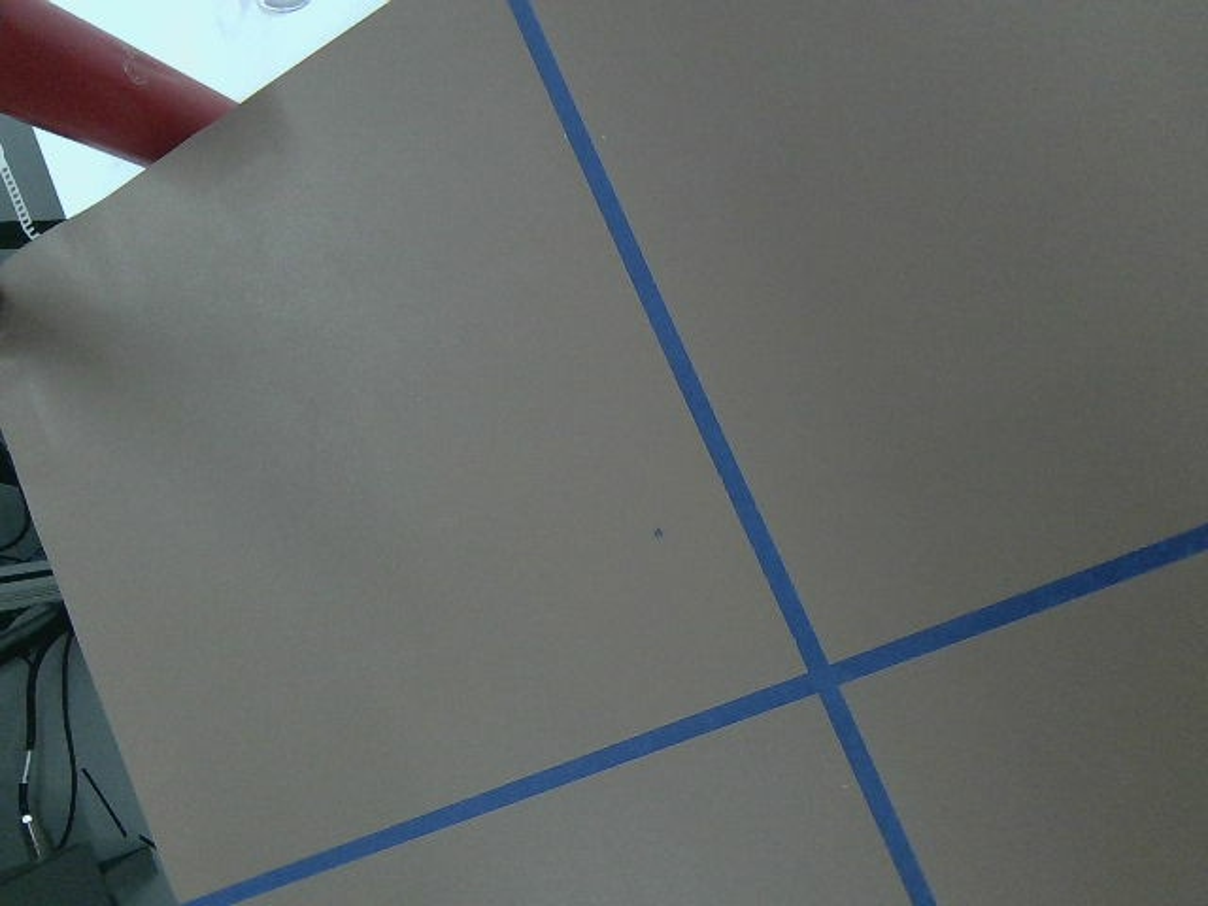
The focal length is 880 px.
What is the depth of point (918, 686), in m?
0.396
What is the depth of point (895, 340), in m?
0.395
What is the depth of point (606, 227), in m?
0.431
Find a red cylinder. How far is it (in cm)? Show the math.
Location: (95, 102)
Endpoints: (72, 141), (124, 42)
Size in the image = √((124 − 72)² + (141 − 42)²) = 112 px
Actual size ≈ 6.0 cm
Distance from the camera = focal length × actual size / size in the image = 880 × 6.0 / 112 = 47.1 cm
